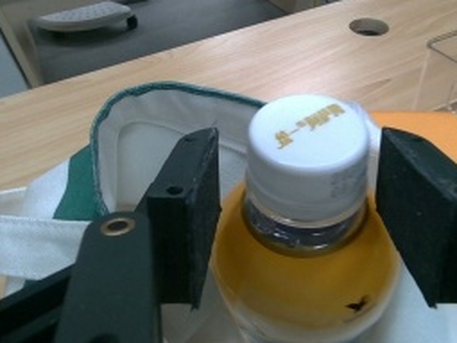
Taking the top-left corner as the origin, which would have the minimum y pixel coordinate, the bottle located at x=307, y=263 or the white cap located at x=307, y=133?
=> The white cap
Suppose the planner flips the frame vertically. Which side, left or right, holds the bottle located at x=307, y=263?
=> Right
